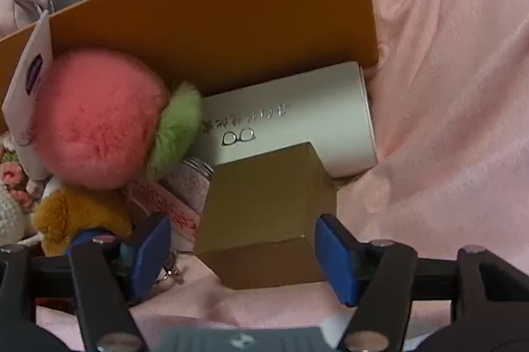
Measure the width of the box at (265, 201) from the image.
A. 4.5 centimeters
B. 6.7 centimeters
B
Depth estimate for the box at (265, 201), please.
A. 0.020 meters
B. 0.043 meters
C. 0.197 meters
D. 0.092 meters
C
